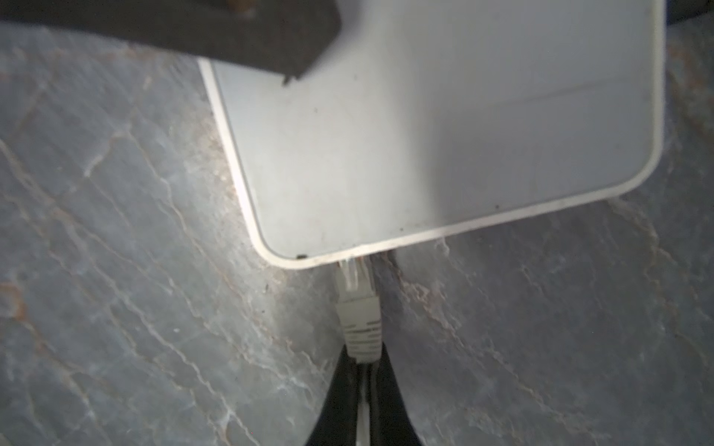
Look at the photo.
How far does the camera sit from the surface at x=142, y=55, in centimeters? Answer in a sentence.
In this image, the depth of the surface at x=142, y=55 is roughly 7.5 centimeters.

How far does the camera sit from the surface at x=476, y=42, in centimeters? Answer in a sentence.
In this image, the depth of the surface at x=476, y=42 is roughly 6.9 centimeters.

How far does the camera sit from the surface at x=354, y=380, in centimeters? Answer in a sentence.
In this image, the depth of the surface at x=354, y=380 is roughly 7.4 centimeters.

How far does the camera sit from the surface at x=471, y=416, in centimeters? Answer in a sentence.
In this image, the depth of the surface at x=471, y=416 is roughly 10.5 centimeters.

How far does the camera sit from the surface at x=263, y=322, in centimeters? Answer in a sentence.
In this image, the depth of the surface at x=263, y=322 is roughly 9.4 centimeters.

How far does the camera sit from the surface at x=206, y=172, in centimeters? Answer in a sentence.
In this image, the depth of the surface at x=206, y=172 is roughly 8.3 centimeters.

